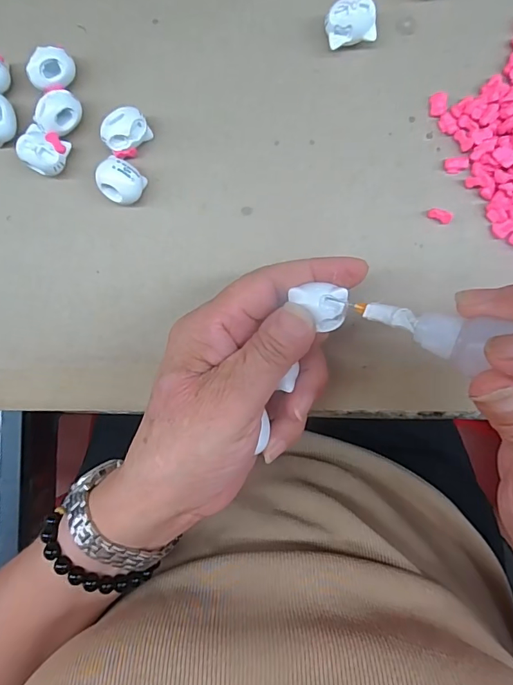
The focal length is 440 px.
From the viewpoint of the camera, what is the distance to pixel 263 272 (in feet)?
0.66

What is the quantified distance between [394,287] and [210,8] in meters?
0.19

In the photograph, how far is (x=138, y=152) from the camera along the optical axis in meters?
0.25

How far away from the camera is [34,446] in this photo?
0.41 m

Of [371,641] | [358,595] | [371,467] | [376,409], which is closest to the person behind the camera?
[371,641]

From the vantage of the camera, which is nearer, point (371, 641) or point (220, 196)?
point (371, 641)

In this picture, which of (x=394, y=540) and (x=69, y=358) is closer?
(x=69, y=358)

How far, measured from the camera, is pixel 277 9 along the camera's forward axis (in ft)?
0.82

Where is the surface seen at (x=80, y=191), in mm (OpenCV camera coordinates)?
(-104, -89, 252)

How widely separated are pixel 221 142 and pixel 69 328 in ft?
0.46

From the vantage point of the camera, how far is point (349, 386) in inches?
10.39

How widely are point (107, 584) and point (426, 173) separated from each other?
271 mm

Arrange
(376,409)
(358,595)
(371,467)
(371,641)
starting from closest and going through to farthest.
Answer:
(371,641) → (358,595) → (376,409) → (371,467)

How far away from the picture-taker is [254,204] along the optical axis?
0.25 meters

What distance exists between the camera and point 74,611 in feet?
0.74

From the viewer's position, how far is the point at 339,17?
0.763 feet

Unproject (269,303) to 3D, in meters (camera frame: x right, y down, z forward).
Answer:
(0.005, -0.018, 0.199)

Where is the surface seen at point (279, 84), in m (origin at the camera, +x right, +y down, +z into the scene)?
(0.012, -0.149, 0.251)

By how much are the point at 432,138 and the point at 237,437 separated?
0.640 ft

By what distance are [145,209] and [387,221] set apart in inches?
5.43

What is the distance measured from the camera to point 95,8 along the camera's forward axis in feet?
0.82

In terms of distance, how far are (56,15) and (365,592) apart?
36.8cm
